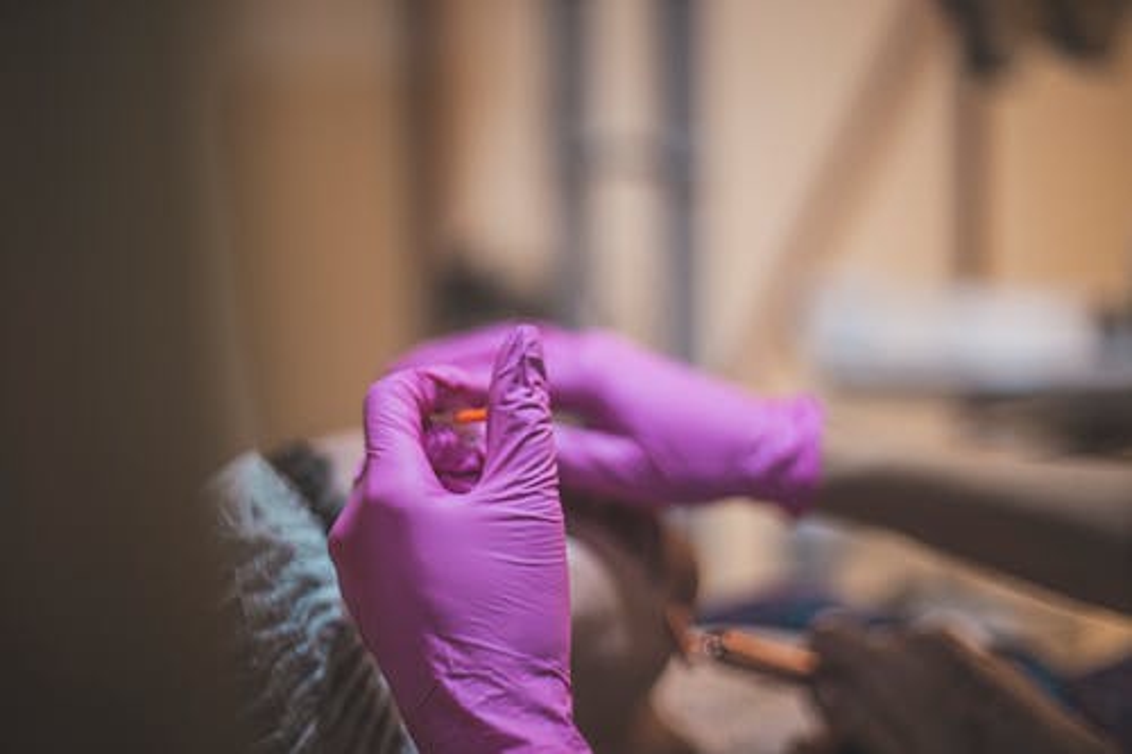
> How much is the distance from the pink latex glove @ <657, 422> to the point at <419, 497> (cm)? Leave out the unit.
17.9
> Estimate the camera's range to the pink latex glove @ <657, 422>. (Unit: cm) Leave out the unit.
66.5
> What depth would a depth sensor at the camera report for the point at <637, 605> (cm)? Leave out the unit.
61.6
